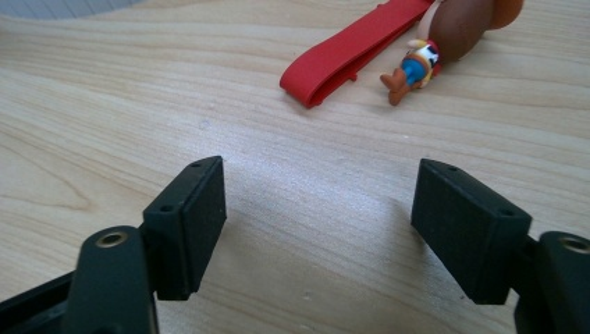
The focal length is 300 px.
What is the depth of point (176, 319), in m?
0.096
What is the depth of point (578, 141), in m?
0.121
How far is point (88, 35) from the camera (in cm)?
15.7
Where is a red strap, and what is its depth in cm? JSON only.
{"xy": [330, 63], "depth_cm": 12.5}
